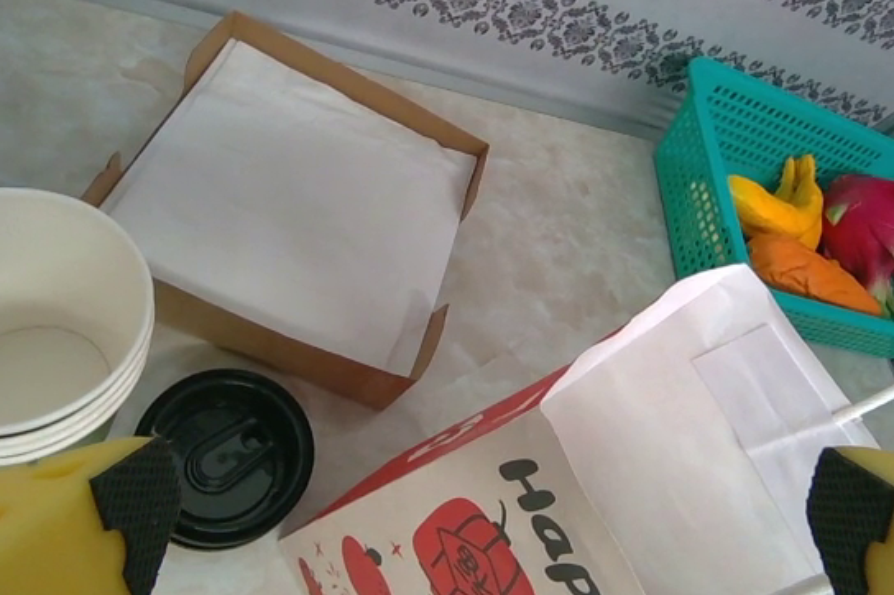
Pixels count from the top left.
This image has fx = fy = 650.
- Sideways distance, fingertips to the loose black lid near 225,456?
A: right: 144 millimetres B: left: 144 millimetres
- B: left: 144 millimetres
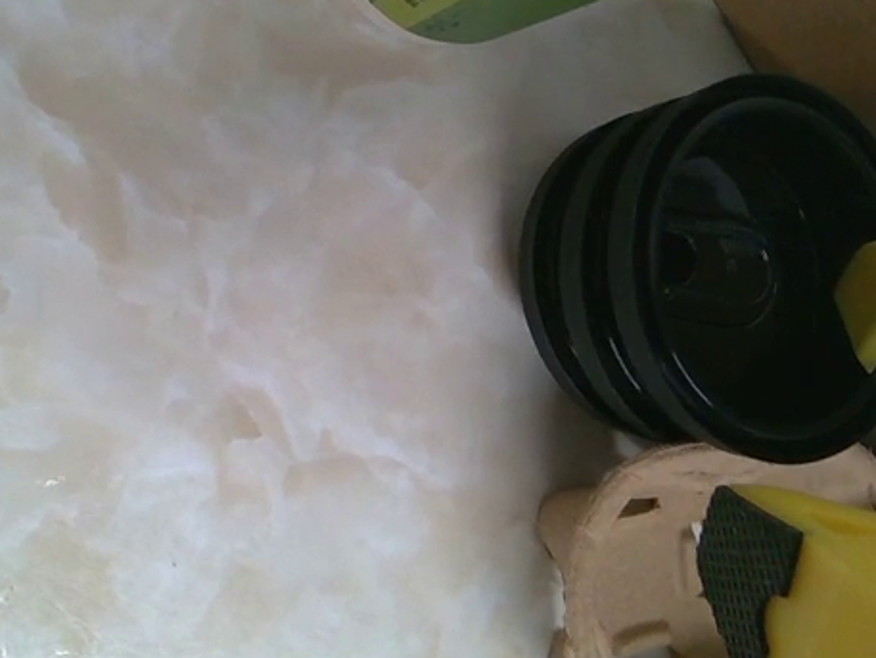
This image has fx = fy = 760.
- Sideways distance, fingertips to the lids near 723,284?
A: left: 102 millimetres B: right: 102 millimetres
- B: right: 102 millimetres
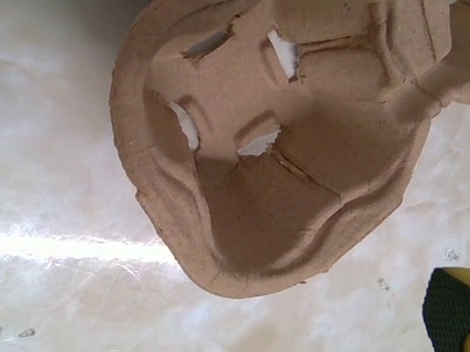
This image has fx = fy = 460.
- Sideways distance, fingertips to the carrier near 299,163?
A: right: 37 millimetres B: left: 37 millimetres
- A: right: 37 millimetres
